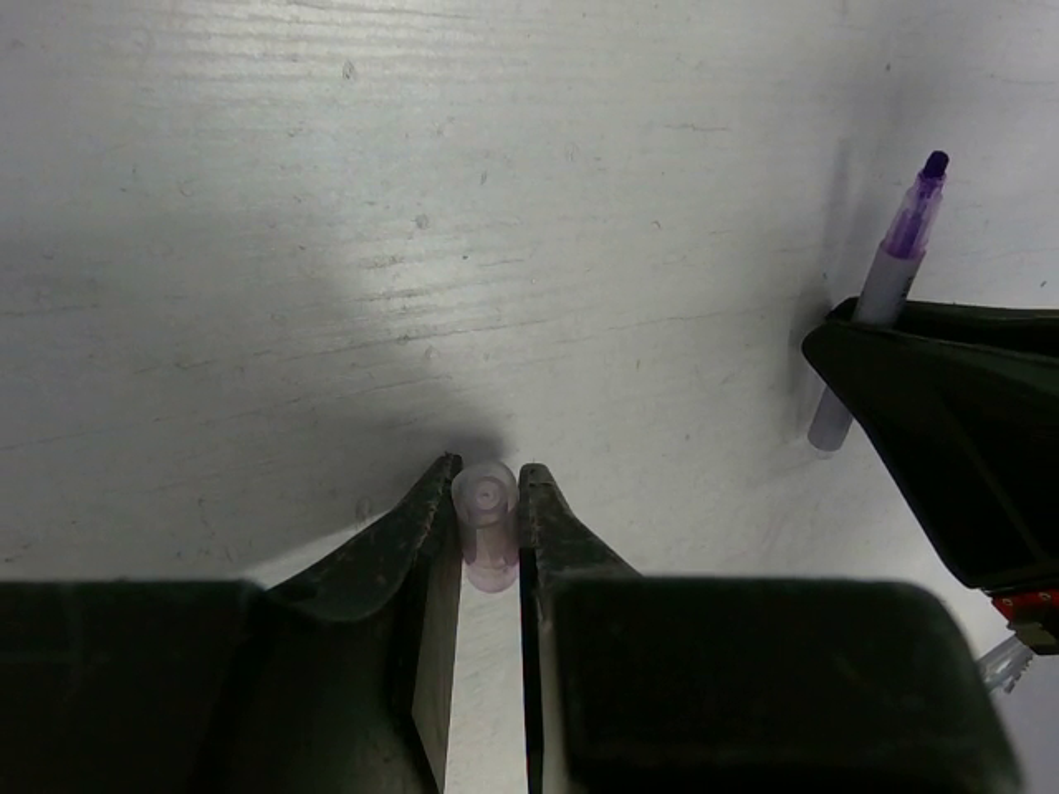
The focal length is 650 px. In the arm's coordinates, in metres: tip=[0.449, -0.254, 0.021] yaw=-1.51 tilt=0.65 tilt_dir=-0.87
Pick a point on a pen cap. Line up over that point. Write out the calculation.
Pen cap: at (483, 488)
Going straight down, the gripper lands at: (479, 460)
Offset right in the picture: about -0.012 m
Offset up in the picture: about 0.013 m (as if seen from straight overhead; perspective puts the point's pixel below the landing spot)
Picture right, in the arm's axes = (cos(yaw), sin(yaw)) = (cos(-1.51), sin(-1.51)) = (0.061, -0.998)
Picture up, in the arm's axes = (-sin(yaw), cos(yaw)) = (0.998, 0.061)
Move = offset right * picture right + offset up * picture up = -0.012 * (0.061, -0.998) + 0.013 * (0.998, 0.061) = (0.012, 0.013) m
New position = tip + move = (0.449, -0.254) + (0.012, 0.013) = (0.461, -0.241) m
Length of the move = sqrt(0.012^2 + 0.013^2) = 0.018 m
Lined up to begin with (within 0.02 m)? 0.018 < 0.02, so yes
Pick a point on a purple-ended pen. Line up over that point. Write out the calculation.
Purple-ended pen: at (899, 257)
Going straight down, the gripper lands at: (479, 460)
Offset right in the picture: about 0.110 m
Offset up in the picture: about 0.039 m
Picture right, in the arm's axes = (cos(yaw), sin(yaw)) = (cos(-1.51), sin(-1.51)) = (0.061, -0.998)
Picture up, in the arm's axes = (-sin(yaw), cos(yaw)) = (0.998, 0.061)
Move = offset right * picture right + offset up * picture up = 0.110 * (0.061, -0.998) + 0.039 * (0.998, 0.061) = (0.046, -0.107) m
New position = tip + move = (0.449, -0.254) + (0.046, -0.107) = (0.495, -0.361) m
Length of the move = sqrt(0.046^2 + (-0.107)^2) = 0.116 m
Lined up to begin with (within 0.02 m)? 0.116 >= 0.02, so no
